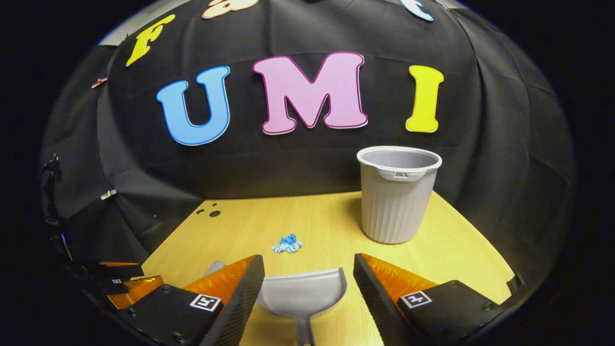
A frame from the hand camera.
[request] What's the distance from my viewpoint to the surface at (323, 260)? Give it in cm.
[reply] Around 39.1 cm.
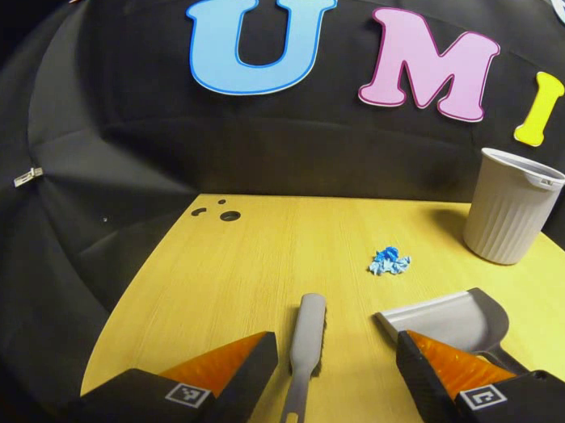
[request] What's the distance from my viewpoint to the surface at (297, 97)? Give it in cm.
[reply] Around 53.2 cm.
